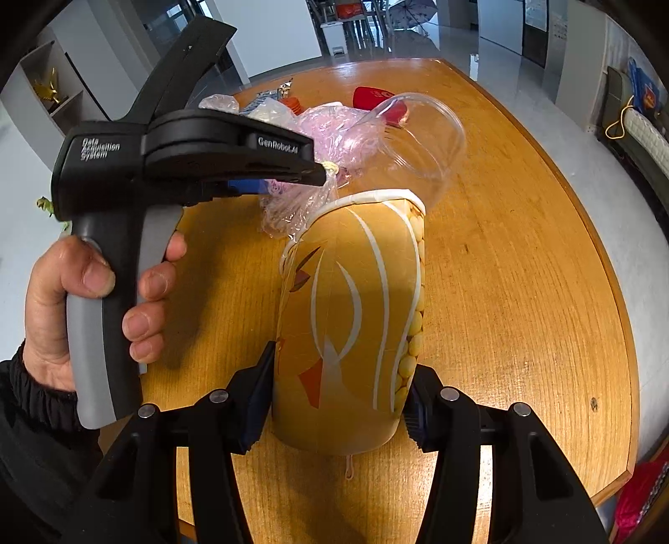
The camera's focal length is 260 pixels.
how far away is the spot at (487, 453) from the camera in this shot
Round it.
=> 4 inches
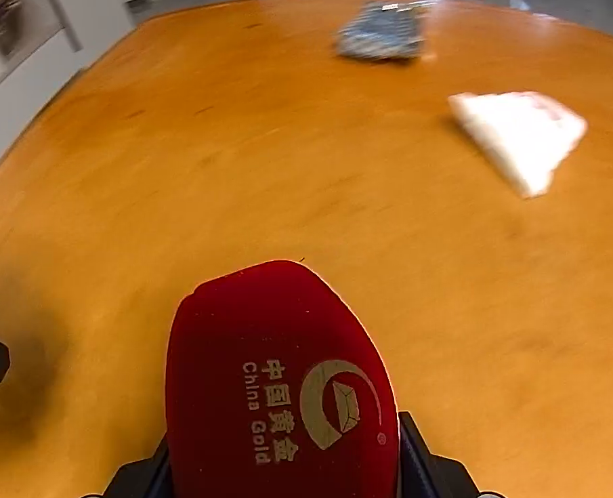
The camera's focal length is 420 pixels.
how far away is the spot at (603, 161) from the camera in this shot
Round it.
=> 10 inches
